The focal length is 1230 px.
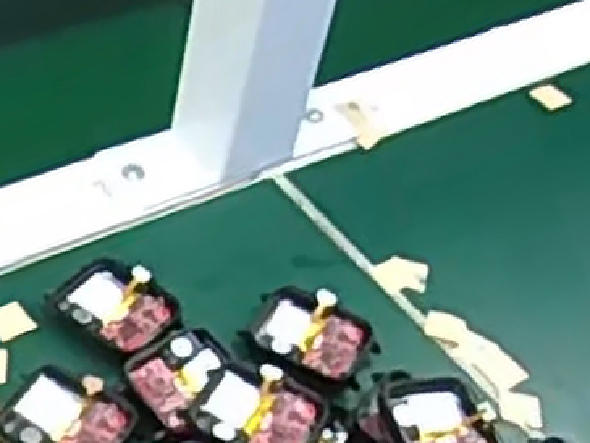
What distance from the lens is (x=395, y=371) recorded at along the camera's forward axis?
459 millimetres

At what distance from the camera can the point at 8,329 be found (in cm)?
44.5

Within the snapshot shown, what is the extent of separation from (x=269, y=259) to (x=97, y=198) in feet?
0.25

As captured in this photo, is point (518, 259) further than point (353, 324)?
Yes

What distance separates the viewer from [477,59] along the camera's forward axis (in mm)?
638

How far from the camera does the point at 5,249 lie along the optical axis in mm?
472

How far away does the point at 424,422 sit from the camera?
0.44 meters

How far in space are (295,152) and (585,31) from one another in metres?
0.20

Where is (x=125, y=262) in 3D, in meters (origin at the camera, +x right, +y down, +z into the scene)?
(-0.065, 0.016, 0.470)

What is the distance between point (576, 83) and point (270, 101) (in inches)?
7.48

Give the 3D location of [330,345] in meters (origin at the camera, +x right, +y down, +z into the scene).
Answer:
(0.013, 0.046, 0.465)

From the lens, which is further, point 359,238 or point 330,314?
point 359,238

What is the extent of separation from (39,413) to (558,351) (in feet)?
0.71

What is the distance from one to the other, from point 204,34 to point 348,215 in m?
0.10

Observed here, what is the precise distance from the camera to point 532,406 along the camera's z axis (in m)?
0.47

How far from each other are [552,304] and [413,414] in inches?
4.87

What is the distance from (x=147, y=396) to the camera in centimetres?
42.7

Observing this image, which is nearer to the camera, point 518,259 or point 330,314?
point 330,314

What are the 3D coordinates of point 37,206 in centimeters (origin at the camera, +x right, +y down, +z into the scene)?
(-10.4, -0.7, 49.4)

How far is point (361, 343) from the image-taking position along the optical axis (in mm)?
469

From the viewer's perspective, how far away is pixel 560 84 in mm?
633
